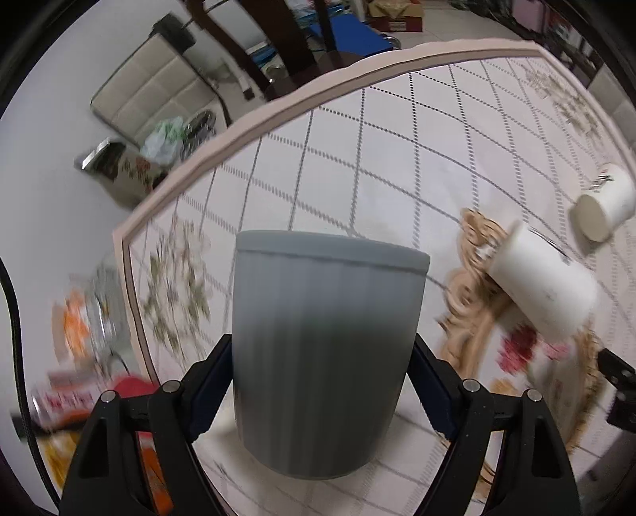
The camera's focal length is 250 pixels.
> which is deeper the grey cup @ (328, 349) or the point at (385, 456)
point at (385, 456)
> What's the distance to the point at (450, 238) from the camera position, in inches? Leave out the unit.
7.4
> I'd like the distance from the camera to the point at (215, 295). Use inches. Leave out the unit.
9.5
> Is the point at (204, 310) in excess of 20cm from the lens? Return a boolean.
true
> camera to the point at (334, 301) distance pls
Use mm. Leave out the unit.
70
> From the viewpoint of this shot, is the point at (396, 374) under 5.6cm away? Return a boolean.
false
